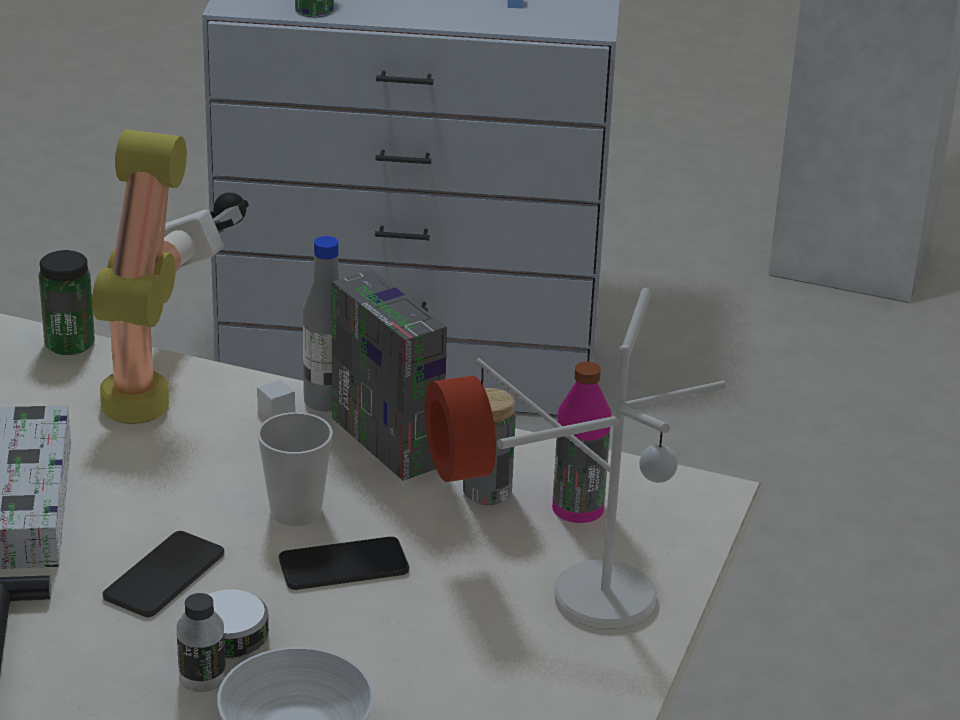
What's the camera depth reading for the phone @ x=163, y=573 (feet)? Tell me briefly.
Answer: 8.0 feet, roughly.
Kindly provide the distance between the cube @ x=275, y=399 and the jar @ x=66, y=302. (in feet) Tell me briefly.
Answer: About 1.1 feet.
Am I right that the jar @ x=66, y=302 is closer to the camera than the surface at x=294, y=703, or not?
Answer: no
